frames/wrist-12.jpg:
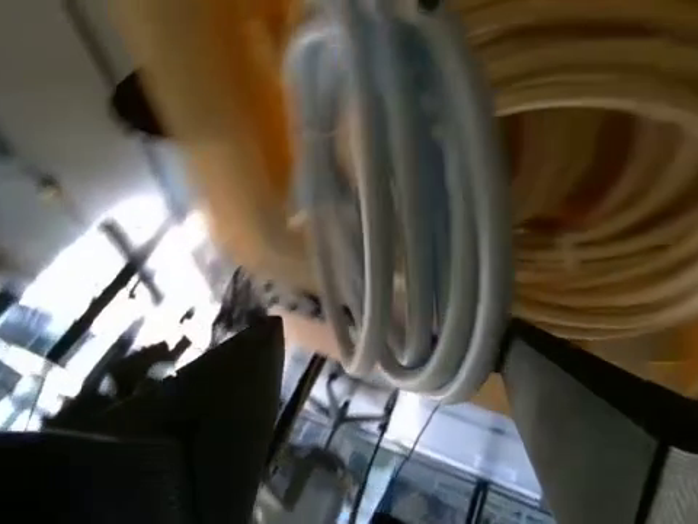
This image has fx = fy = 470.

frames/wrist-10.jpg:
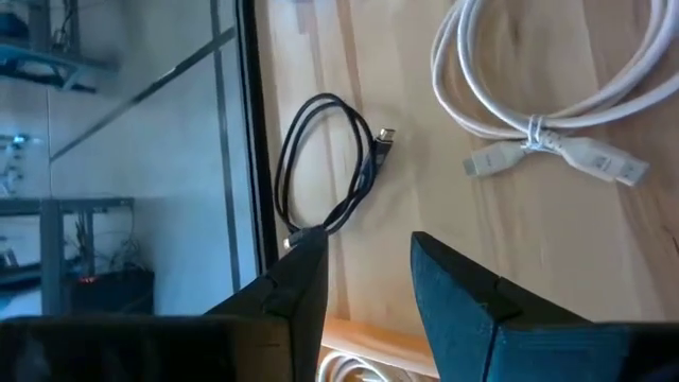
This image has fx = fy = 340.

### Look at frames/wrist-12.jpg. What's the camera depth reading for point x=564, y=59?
0.4 feet.

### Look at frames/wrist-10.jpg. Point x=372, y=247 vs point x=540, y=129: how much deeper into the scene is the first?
0.3 feet.

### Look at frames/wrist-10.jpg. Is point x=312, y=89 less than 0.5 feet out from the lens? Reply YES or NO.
NO.

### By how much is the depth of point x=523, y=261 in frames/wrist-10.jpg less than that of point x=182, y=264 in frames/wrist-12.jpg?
7.8 feet.

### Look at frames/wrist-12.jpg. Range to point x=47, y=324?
13.5 feet.

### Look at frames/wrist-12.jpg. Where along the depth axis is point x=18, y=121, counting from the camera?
7.3 feet.

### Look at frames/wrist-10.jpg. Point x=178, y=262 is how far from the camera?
7.6 feet.

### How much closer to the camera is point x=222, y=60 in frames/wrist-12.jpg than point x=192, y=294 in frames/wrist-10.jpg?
6.6 feet.

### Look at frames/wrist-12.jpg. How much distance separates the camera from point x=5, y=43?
6.0 feet.

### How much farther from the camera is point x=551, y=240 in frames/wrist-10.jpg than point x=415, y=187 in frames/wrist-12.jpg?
0.4 feet.

